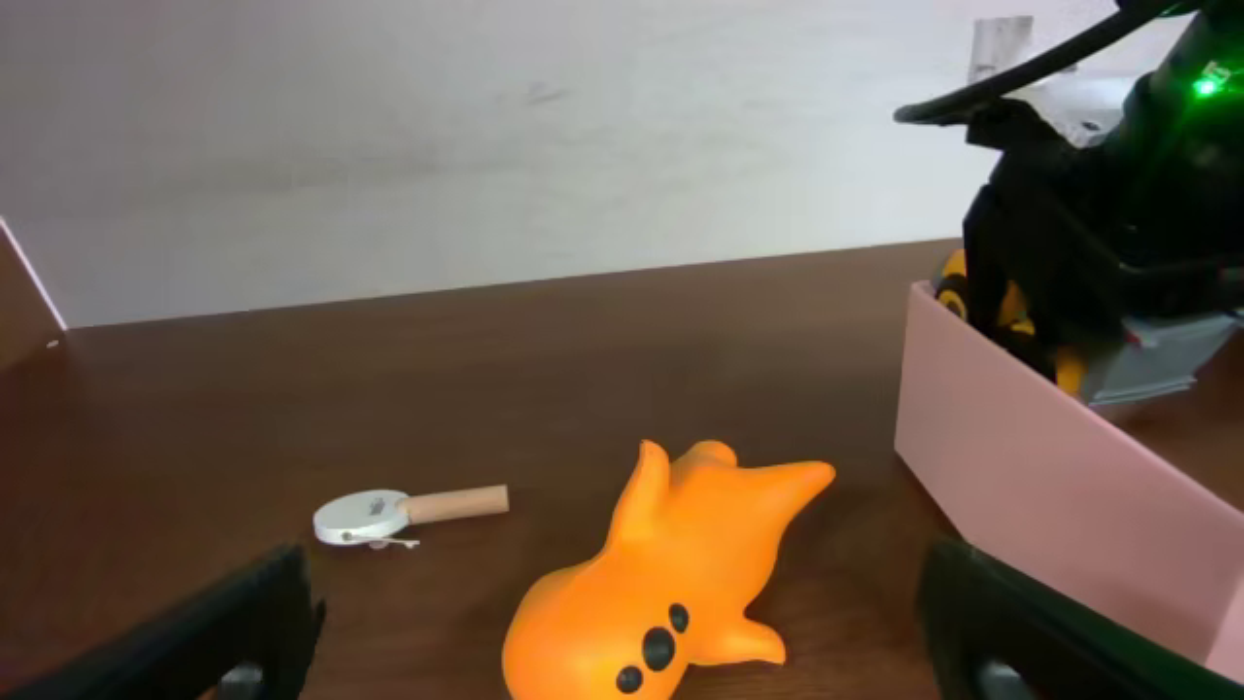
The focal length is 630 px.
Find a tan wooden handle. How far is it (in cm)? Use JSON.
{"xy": [477, 502], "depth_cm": 34.1}
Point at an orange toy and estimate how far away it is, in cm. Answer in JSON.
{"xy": [628, 615], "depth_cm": 21.4}
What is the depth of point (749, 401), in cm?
41.8
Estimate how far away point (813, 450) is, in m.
0.37
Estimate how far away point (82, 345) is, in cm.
59.5
